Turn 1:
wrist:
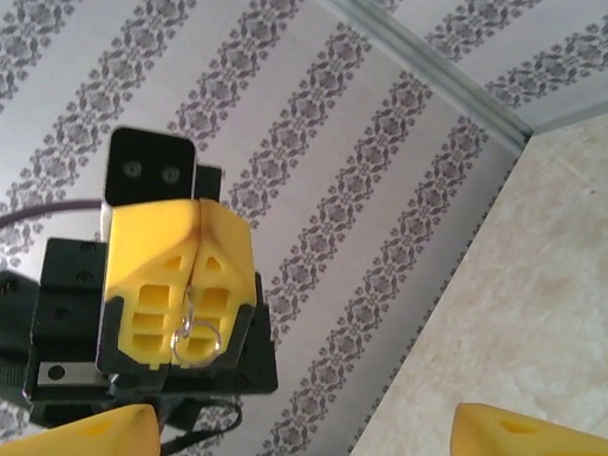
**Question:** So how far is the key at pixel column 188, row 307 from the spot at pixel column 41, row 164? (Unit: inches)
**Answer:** About 25.7 in apart.

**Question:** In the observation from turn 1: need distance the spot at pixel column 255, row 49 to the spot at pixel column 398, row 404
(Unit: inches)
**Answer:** They're about 23.6 in apart.

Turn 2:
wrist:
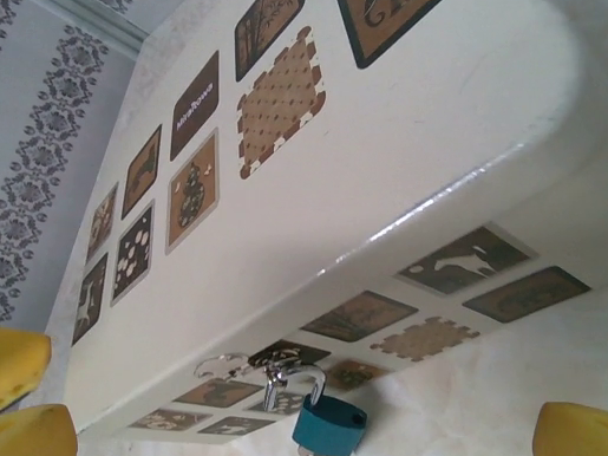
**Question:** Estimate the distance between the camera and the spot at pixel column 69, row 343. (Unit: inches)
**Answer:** The spot at pixel column 69, row 343 sits about 20.7 in away.

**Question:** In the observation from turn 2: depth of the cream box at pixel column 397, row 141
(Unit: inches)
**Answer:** It's roughly 4.1 in from the lens.

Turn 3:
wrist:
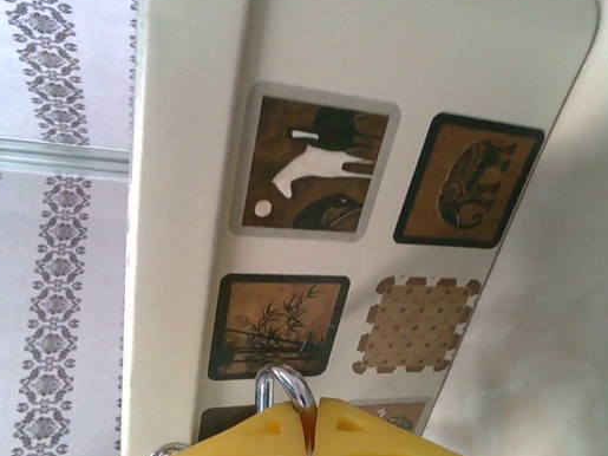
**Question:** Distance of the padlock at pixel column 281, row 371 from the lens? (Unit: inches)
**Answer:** About 3.6 in.

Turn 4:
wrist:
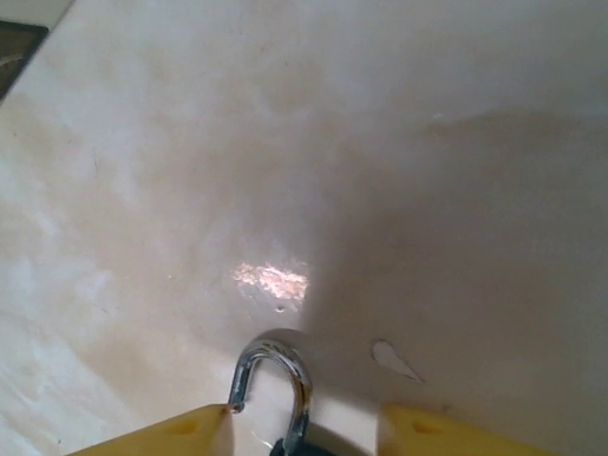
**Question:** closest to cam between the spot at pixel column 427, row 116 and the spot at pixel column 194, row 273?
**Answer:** the spot at pixel column 427, row 116

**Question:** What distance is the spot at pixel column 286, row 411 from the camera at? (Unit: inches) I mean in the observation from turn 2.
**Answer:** Close to 8.4 in.

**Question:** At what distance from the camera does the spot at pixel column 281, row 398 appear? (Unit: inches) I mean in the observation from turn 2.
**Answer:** 7.7 in from the camera.

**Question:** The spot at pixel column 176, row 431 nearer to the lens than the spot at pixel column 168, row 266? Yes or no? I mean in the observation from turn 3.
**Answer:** No

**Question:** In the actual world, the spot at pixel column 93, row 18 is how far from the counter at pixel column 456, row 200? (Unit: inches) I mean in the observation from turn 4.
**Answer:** I'd say 3.3 in.

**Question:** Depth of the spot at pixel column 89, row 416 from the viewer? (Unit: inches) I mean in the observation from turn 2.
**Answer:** Roughly 7.3 in from the viewpoint.

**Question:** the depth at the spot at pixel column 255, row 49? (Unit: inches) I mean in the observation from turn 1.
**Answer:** About 30.3 in.

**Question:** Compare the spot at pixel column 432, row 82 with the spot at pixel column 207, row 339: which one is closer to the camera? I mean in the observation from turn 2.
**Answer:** The spot at pixel column 432, row 82 is nearer the lens.

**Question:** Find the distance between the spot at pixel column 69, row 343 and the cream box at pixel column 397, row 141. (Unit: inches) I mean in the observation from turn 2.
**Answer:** My estimate is 21.1 in.

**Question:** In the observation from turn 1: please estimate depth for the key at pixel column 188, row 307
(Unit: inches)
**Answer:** I'd estimate 6.1 in.

